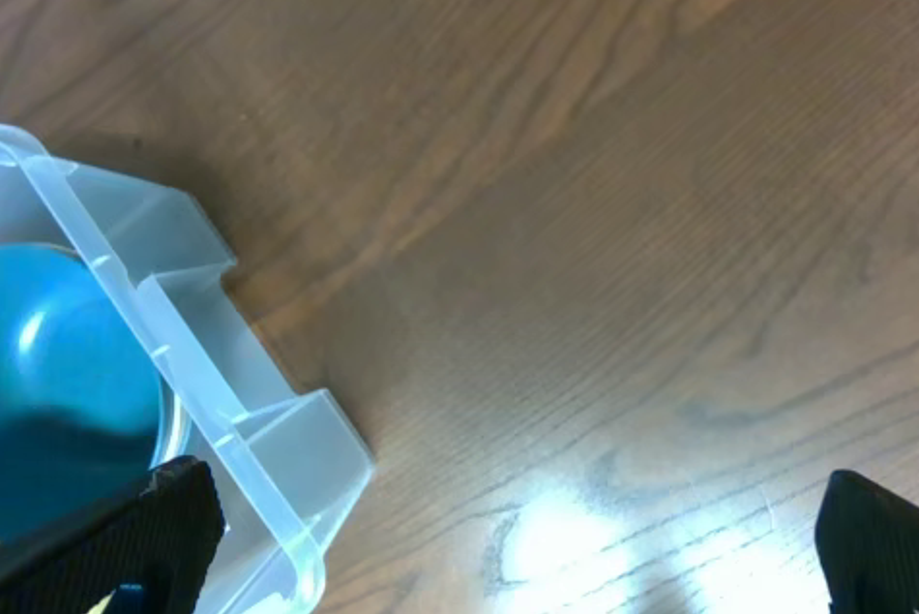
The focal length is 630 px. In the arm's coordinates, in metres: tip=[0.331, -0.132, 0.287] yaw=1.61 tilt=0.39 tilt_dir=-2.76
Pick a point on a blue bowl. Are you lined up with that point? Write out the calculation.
Blue bowl: at (26, 374)
Spot straight below the gripper: (577, 316)
Gap right in the image ≈ -0.355 m
Gap up in the image ≈ -0.044 m
Image right, in the arm's axes = (cos(yaw), sin(yaw)) = (cos(1.61), sin(1.61)) = (-0.039, 0.999)
Image up, in the arm's axes = (-sin(yaw), cos(yaw)) = (-0.999, -0.039)
Move = gap right * image right + gap up * image up = -0.355 * (-0.039, 0.999) + (-0.044) * (-0.999, -0.039) = (0.058, -0.353) m
Target = tip + move = (0.331, -0.132) + (0.058, -0.353) = (0.389, -0.485) m
Distance to move = sqrt(0.058^2 + (-0.353)^2) = 0.358 m
Lined up (within 0.02 m)? 0.358 >= 0.02, so no
